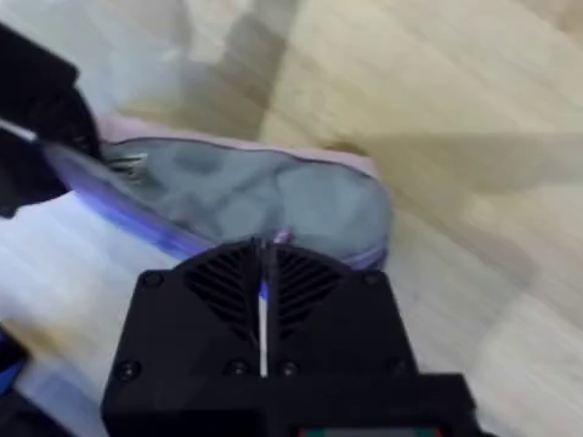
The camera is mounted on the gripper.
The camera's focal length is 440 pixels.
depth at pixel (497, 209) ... 29 cm
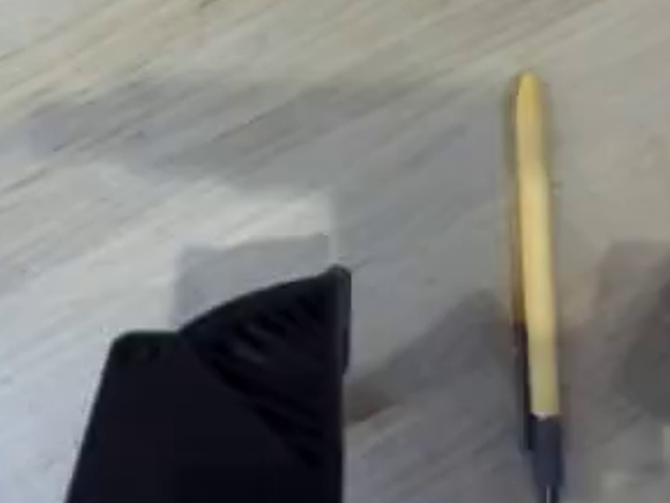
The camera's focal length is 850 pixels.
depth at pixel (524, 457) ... 29 cm
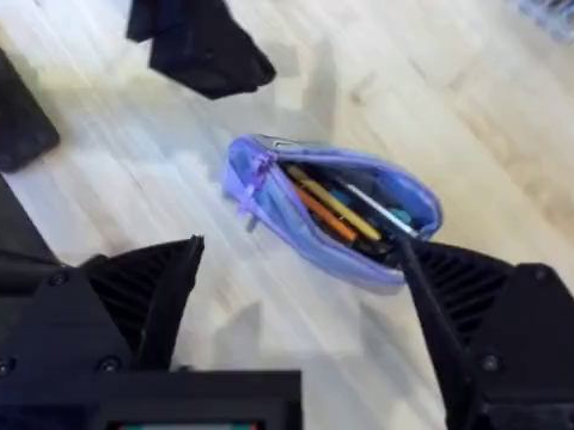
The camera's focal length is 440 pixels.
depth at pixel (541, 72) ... 51 cm
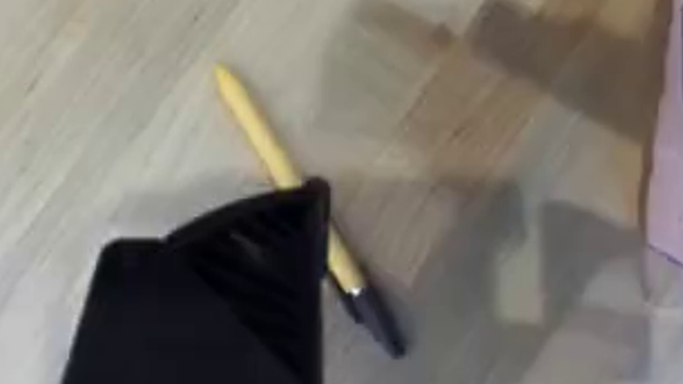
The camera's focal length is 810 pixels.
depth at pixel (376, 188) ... 35 cm
